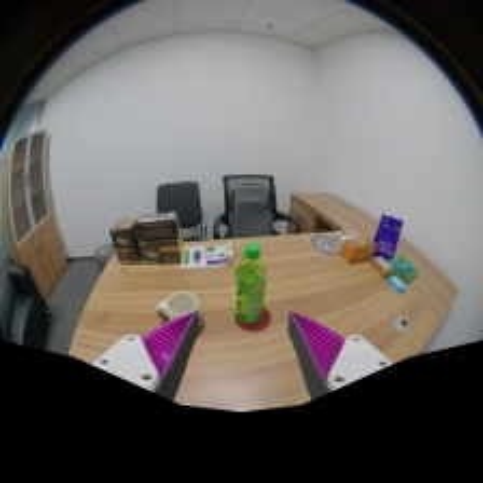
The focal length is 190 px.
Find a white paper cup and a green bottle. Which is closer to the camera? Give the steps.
White paper cup: at (180, 309), depth ≈ 41.5 cm
Green bottle: at (251, 287), depth ≈ 36.7 cm
Compare the depths: 36.7 < 41.5
Answer: green bottle
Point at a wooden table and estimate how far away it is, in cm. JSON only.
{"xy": [238, 371], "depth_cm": 31.0}
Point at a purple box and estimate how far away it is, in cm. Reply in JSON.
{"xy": [387, 236], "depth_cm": 62.0}
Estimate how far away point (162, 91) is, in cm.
119.5
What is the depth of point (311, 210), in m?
1.252
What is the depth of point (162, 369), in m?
0.069
